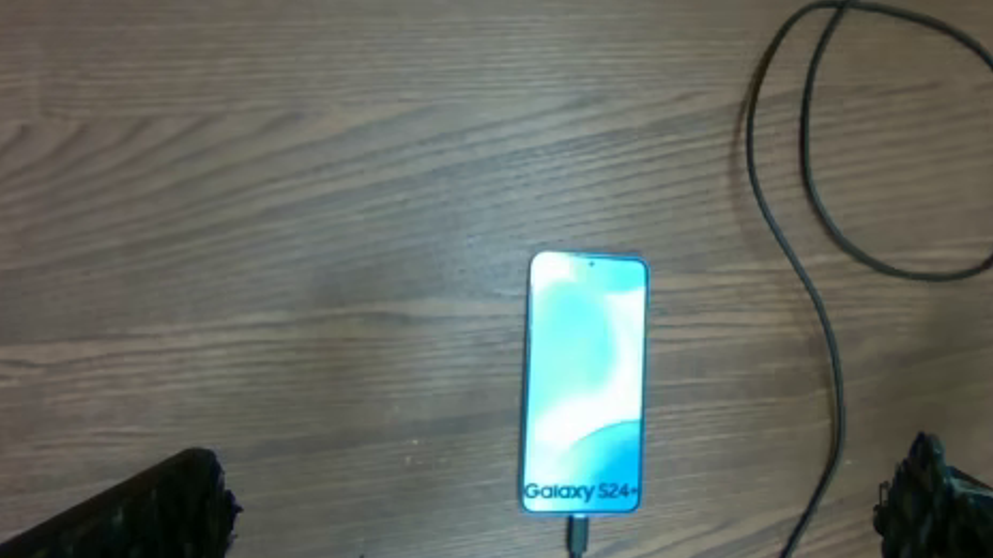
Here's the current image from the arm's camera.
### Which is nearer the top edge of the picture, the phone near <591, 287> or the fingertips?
the phone near <591, 287>

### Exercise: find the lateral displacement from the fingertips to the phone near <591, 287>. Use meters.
0.013 m to the right

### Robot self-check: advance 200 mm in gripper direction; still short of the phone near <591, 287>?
yep

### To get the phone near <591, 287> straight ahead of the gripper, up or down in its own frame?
down

